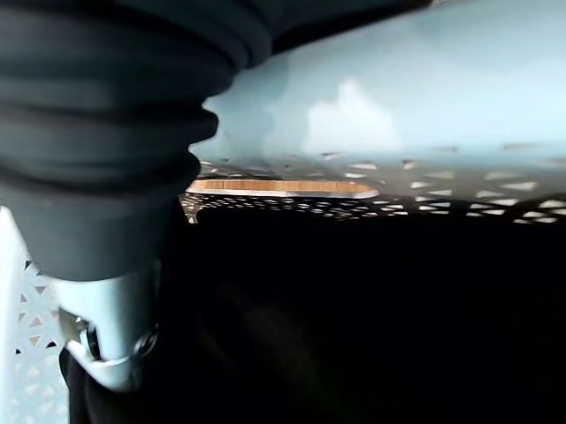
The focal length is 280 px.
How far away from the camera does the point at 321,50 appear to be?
0.083 m

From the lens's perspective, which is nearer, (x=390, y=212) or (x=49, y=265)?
(x=49, y=265)

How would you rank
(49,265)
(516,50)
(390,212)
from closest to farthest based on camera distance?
(516,50) < (49,265) < (390,212)

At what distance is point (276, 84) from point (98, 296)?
81mm

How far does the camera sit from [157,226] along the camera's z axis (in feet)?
0.226

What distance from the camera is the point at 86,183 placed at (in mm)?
52

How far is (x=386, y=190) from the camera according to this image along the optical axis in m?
0.087

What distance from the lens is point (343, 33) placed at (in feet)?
0.243

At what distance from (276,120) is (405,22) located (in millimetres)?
42

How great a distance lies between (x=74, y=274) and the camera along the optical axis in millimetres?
69

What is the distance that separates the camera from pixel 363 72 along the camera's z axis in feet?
0.263

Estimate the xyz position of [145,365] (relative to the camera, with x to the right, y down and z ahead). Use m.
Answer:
(-0.045, 0.051, 0.101)

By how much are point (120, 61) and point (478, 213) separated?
96mm

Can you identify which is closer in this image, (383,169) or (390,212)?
(383,169)

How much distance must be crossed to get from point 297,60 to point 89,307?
95 millimetres

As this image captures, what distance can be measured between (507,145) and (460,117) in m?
0.015

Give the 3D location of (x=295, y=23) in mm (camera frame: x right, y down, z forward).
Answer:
(6, -46, 64)

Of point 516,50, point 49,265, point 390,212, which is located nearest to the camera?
point 516,50

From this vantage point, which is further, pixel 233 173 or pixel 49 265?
pixel 233 173

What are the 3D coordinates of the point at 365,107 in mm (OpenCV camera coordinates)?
(30, -37, 87)

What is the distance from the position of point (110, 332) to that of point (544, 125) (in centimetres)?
12.9

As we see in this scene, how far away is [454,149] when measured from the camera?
63 mm

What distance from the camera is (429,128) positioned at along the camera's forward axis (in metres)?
0.081
